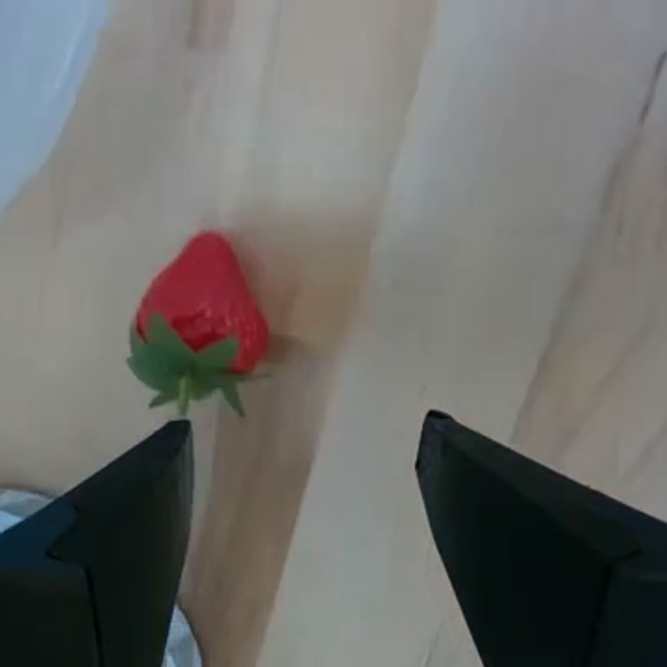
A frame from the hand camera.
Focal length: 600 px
How far is it from the fingertips to the strawberry? Give it in cm. Roughly is fine. Reply in plain English. The gap between the jaw tips and the strawberry is about 3 centimeters.
